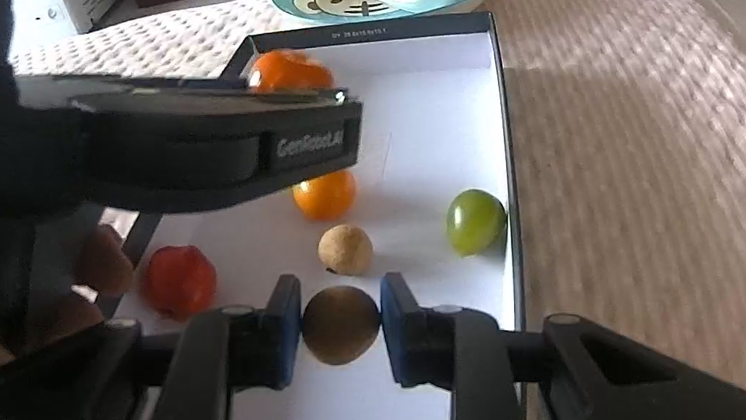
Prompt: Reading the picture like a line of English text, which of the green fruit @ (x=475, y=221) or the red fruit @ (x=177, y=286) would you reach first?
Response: the red fruit

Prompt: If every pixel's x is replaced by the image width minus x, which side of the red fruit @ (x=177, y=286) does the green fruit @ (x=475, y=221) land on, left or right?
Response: left

